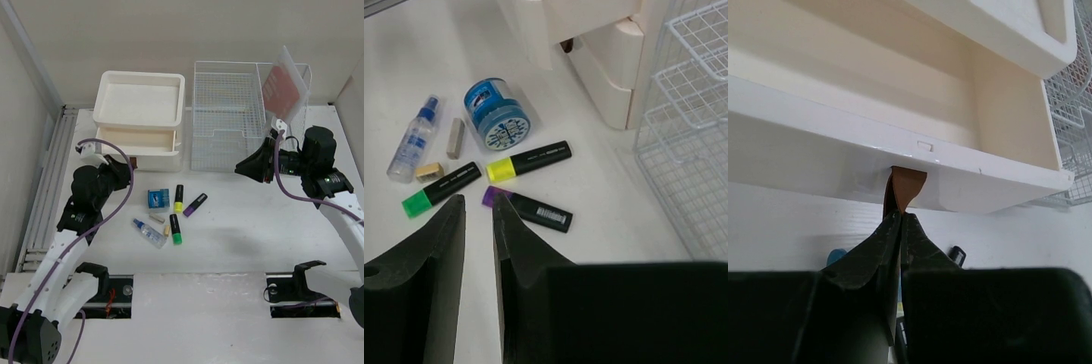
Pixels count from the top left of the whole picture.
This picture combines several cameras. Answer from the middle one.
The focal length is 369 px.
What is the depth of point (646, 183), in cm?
41.7
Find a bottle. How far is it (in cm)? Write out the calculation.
Position in the image: (412, 140)
Opposite edges: (396, 181), (438, 97)
Size in pixels = √((438 - 396)² + (181 - 97)²) = 94 px
Physical size ≈ 13.3 cm
Depth = focal length · physical size / size in pixels = 369 · 13.3 / 94 = 52.2 cm
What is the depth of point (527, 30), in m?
0.29
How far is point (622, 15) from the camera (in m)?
0.32
